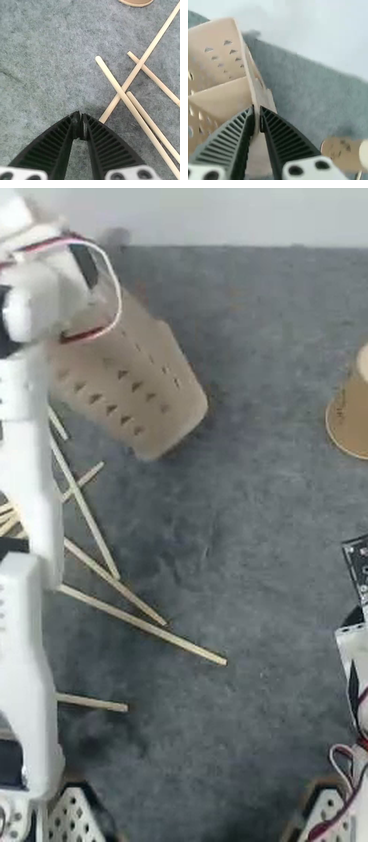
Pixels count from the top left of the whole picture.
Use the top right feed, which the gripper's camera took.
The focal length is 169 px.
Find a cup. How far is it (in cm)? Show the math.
Location: (352, 152)
Edge pixels: (349, 172), (352, 139)
Size in pixels = √((352 − 349)² + (172 − 139)²) = 33 px
Real size ≈ 5.7 cm
Distance from the camera = focal length × real size ÷ size in pixels = 169 × 5.7 ÷ 33 = 29.2 cm
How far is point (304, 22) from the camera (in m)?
0.319
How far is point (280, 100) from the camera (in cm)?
34.9
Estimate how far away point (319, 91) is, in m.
0.395
